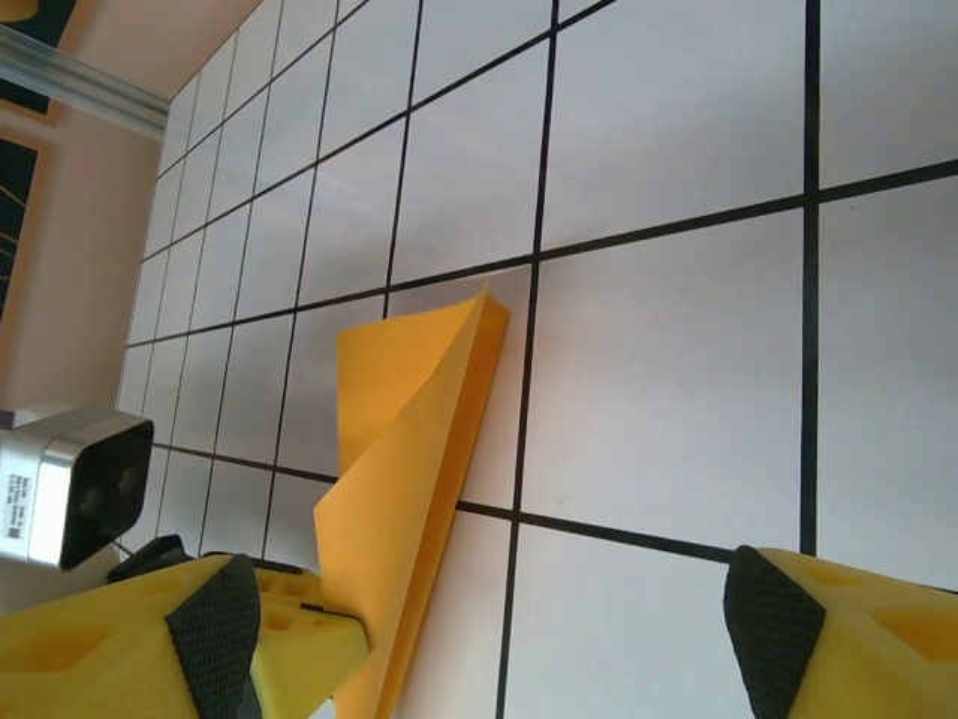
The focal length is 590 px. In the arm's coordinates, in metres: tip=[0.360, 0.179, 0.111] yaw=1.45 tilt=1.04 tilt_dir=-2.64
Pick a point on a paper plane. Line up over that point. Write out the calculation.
Paper plane: at (407, 450)
Going straight down, the gripper lands at: (748, 569)
Offset right in the picture ≈ -0.094 m
Offset up in the picture ≈ 0.040 m
Picture right, in the arm's axes = (cos(yaw), sin(yaw)) = (cos(1.45), sin(1.45)) = (0.121, 0.993)
Picture up, in the arm's axes = (-sin(yaw), cos(yaw)) = (-0.993, 0.121)
Move = offset right × picture right + offset up × picture up = -0.094 × (0.121, 0.993) + 0.040 × (-0.993, 0.121) = (-0.051, -0.089) m
Goal = tip + move = (0.360, 0.179) + (-0.051, -0.089) = (0.309, 0.090) m
Length of the move = √((-0.051)² + (-0.089)²) = 0.103 m
Lined up to begin with (within 0.02 m)? 0.103 ≥ 0.02, so no
